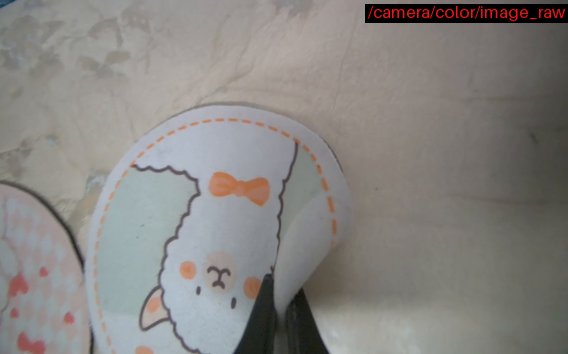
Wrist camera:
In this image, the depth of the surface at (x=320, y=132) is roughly 10.6 cm.
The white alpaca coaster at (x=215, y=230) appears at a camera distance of 11.1 cm.
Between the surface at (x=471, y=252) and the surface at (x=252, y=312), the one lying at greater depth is the surface at (x=471, y=252).
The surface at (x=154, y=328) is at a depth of 11.6 cm.
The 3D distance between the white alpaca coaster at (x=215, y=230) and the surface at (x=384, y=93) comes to 11.2 cm.
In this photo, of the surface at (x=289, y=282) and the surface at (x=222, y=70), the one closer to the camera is the surface at (x=289, y=282).
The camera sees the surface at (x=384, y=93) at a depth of 10.1 cm.
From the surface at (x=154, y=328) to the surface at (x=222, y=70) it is 14.6 cm.
